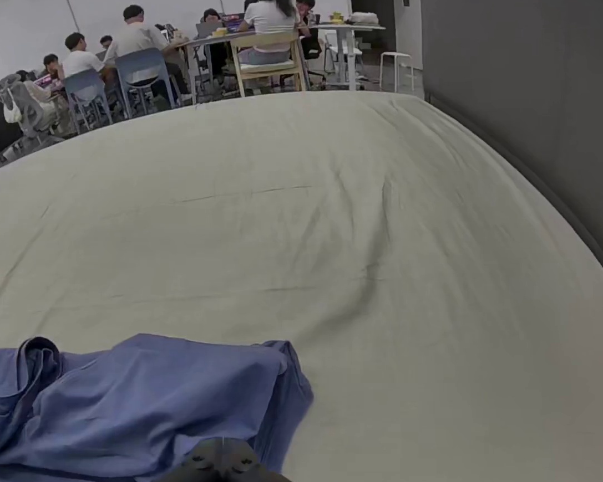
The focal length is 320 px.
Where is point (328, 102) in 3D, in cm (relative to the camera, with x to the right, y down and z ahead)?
(10.0, -43.6, 96.1)

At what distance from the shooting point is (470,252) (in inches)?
15.39

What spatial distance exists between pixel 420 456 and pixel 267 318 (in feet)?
0.625

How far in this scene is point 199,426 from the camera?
0.571ft

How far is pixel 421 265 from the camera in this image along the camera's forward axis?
1.207 feet

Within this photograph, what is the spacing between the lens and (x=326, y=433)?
0.215 metres

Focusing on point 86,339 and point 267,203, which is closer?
point 86,339

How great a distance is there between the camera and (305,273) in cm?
35.7

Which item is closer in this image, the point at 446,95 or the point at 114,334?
the point at 114,334

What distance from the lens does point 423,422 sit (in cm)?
22.2

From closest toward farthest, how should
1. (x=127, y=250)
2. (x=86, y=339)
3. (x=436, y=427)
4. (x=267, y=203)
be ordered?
(x=436, y=427) < (x=86, y=339) < (x=127, y=250) < (x=267, y=203)

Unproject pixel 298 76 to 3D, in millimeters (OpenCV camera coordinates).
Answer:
(46, -1427, 2565)

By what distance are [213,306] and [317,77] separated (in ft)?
13.695

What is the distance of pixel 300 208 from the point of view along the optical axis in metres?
0.463

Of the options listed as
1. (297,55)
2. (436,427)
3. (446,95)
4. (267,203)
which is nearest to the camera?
(436,427)

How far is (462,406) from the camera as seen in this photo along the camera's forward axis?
23.2 cm

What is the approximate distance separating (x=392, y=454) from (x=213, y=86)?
4.294 metres

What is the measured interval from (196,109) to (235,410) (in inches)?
42.18

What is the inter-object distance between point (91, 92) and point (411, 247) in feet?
11.657

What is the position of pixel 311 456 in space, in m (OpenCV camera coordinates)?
(0.015, 0.158, 0.200)

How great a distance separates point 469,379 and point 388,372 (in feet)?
0.266

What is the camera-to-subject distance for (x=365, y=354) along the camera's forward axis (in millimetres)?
274

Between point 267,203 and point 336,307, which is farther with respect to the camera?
point 267,203
